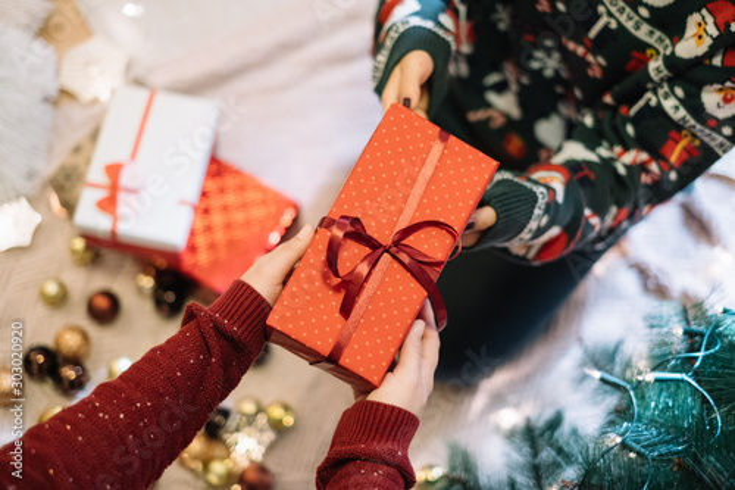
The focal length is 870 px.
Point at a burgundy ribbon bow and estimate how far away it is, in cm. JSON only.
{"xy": [377, 252], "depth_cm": 74.1}
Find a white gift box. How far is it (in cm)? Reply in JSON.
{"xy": [147, 171], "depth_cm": 102.8}
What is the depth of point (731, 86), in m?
0.791
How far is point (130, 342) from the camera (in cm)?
105.9
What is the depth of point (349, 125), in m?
1.184
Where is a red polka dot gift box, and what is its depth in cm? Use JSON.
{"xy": [379, 249], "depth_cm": 74.4}
